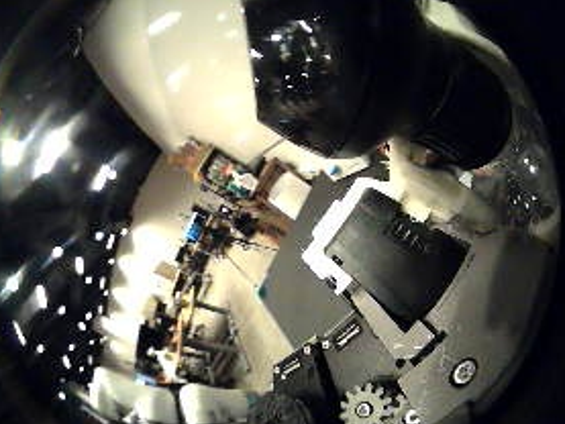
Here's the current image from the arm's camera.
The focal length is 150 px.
Question: Let me know the depth of the point at (302, 217). Round it.
Answer: 26 inches

Question: Give me the depth of the point at (176, 243). Round it.
Answer: 177 inches

Question: I'd like to know which is nearer the camera: the point at (298, 182) or the point at (349, 162).
Answer: The point at (349, 162)

Question: Does the camera see the point at (335, 314) at a greater distance than the point at (227, 325)?
Answer: No

Question: What distance separates the point at (247, 255) from the camera? Round it.
Answer: 113 inches

Question: need distance the point at (302, 217) to the point at (298, 182)
Round it.
Answer: 22 inches

